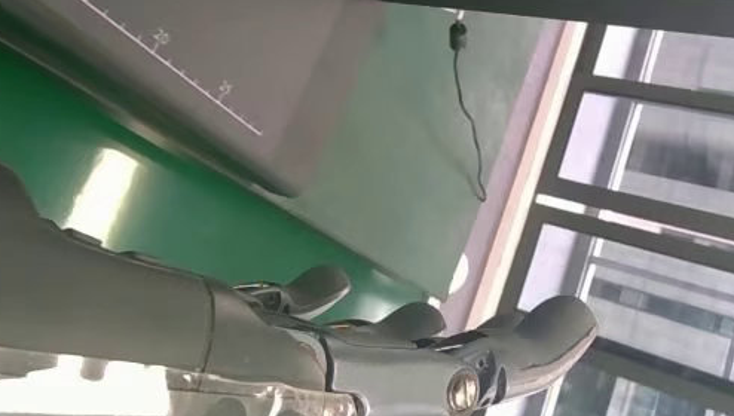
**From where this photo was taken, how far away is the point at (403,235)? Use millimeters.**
603

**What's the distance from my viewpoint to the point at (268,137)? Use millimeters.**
372

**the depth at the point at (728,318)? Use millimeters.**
2493

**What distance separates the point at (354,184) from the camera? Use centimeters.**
50.9

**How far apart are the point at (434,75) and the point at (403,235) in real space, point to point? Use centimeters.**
15.3

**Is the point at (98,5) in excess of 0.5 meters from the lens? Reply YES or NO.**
NO

